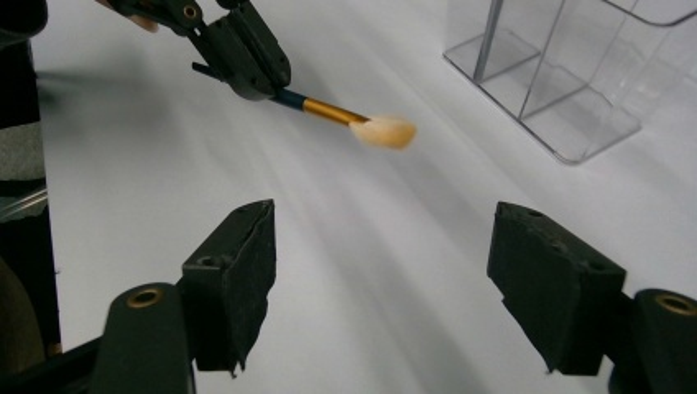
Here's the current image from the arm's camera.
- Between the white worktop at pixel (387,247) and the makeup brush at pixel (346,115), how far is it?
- 8 cm
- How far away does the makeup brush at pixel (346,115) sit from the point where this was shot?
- 15 cm
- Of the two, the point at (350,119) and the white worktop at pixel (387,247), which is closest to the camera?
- the point at (350,119)
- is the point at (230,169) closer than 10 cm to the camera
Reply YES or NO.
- NO
